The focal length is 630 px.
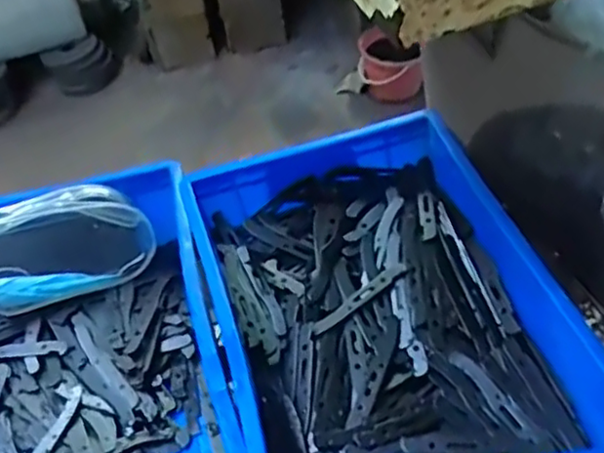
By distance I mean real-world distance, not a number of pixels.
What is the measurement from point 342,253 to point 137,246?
9.54 inches

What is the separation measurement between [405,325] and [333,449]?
142mm

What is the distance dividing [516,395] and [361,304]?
16.7 cm

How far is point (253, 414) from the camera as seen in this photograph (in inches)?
19.40

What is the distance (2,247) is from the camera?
0.679 metres

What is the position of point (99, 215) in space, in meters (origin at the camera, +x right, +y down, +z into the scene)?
(-0.229, -0.013, 0.705)

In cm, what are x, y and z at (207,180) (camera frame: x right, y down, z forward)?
(-11.1, -5.4, 73.9)

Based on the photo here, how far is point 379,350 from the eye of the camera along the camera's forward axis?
0.620 metres

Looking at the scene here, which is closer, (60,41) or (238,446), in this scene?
(238,446)

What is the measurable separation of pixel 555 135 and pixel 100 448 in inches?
19.90

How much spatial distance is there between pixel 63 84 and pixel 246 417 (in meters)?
2.137

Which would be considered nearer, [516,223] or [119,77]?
[516,223]

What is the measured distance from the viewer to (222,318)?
1.850ft

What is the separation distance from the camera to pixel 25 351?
2.218ft

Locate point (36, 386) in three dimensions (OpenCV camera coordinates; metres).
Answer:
(-0.278, 0.167, 0.653)

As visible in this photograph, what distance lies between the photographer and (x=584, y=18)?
53.5cm

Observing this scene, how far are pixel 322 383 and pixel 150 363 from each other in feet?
0.630

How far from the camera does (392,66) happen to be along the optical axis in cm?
201.2

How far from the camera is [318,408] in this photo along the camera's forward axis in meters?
0.589

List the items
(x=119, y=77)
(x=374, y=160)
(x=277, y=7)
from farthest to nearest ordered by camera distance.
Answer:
1. (x=277, y=7)
2. (x=119, y=77)
3. (x=374, y=160)

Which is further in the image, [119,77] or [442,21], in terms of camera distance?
[119,77]

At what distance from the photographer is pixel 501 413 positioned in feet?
1.897

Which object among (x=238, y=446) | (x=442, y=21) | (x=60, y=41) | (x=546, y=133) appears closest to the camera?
(x=442, y=21)
